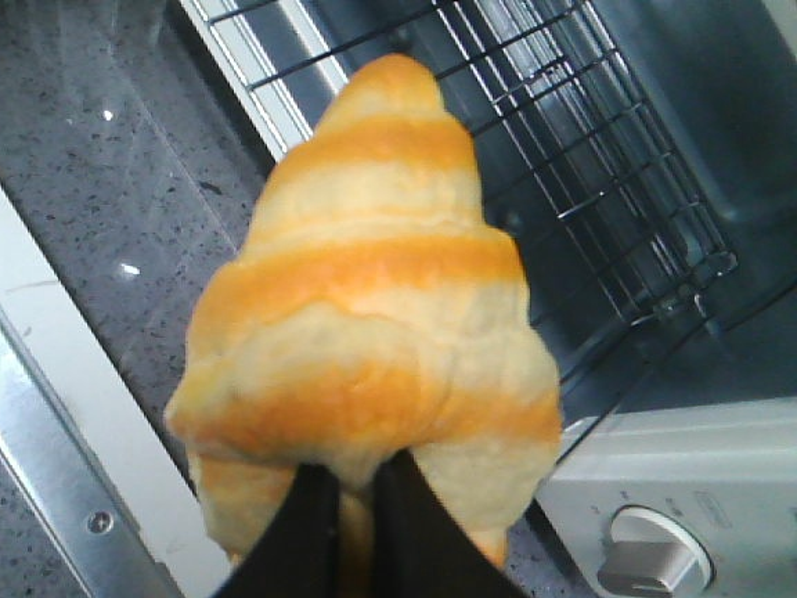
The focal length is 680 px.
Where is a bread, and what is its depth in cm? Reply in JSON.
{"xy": [364, 332], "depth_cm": 10.7}
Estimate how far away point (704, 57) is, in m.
0.355
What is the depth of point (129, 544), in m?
0.202
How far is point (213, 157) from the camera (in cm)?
28.2
